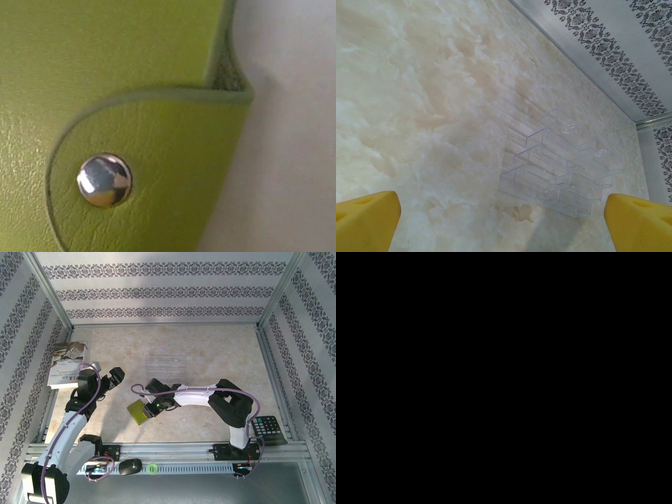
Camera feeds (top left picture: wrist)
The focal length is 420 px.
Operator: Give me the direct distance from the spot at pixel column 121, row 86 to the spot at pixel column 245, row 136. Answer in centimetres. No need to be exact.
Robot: around 3 cm
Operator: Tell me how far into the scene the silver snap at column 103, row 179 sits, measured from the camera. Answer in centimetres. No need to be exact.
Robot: around 7 cm
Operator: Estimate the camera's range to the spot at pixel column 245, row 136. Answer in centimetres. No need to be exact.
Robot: around 9 cm
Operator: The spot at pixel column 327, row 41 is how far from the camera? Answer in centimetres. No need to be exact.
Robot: around 9 cm
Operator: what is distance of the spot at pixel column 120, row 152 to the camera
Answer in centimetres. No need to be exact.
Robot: around 7 cm
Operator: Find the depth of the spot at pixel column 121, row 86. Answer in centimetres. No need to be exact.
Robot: around 8 cm
